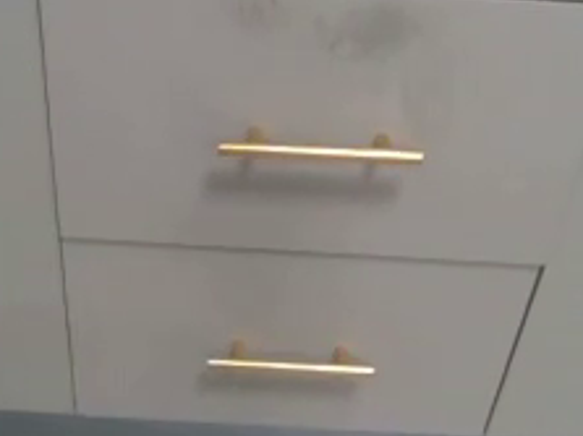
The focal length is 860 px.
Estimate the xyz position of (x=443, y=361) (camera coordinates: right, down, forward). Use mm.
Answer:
(142, 137, 812)

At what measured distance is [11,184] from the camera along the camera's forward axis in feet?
2.18

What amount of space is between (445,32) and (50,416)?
0.53 metres

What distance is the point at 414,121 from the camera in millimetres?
657

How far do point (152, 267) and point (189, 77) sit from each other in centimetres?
18.2

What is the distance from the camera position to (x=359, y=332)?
2.565 ft

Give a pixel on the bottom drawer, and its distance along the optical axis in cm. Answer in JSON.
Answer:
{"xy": [296, 309], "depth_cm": 76.1}

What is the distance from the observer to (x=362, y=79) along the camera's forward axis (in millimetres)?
634

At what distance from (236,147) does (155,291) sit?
165mm

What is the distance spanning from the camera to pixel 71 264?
0.72 metres

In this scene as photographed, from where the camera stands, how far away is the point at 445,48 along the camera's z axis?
2.044 ft

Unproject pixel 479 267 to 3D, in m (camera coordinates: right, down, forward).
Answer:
(0.159, 0.044, 0.744)

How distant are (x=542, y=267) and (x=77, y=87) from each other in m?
0.41

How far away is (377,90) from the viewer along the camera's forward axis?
0.64 meters

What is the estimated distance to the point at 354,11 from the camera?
0.60 metres
